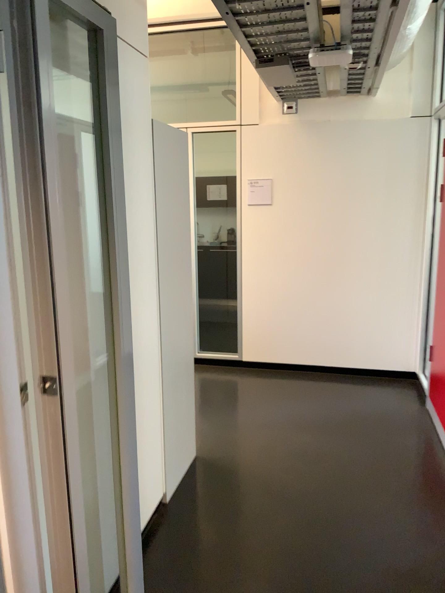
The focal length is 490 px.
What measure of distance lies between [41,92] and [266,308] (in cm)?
341

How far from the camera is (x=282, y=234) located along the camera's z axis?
4289mm

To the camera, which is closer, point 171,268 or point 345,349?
point 171,268

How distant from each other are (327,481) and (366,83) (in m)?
2.55

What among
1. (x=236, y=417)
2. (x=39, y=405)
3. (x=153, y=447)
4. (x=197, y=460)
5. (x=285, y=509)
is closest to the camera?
(x=39, y=405)

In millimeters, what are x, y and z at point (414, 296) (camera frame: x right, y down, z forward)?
(1613, 54, 4113)

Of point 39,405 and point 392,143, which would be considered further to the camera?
point 392,143

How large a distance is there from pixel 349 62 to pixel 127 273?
1878mm

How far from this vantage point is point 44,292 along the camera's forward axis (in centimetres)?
126

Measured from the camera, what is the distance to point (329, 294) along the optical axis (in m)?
4.29

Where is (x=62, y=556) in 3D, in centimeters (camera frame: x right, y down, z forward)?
(-46, 77, 142)

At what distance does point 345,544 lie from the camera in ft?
7.24

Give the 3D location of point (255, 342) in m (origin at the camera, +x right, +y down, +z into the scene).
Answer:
(0.31, 0.49, 4.53)

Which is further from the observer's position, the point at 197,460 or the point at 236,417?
the point at 236,417

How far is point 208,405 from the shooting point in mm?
3742

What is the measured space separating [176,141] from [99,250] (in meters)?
0.97

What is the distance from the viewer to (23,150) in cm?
119

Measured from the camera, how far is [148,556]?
2133 mm

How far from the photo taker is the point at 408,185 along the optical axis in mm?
3982

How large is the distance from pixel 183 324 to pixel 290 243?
75.6 inches

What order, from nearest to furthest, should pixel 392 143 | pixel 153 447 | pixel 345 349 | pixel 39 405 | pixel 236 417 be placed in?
pixel 39 405 < pixel 153 447 < pixel 236 417 < pixel 392 143 < pixel 345 349

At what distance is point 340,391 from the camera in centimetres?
403

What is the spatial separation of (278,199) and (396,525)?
2717 millimetres
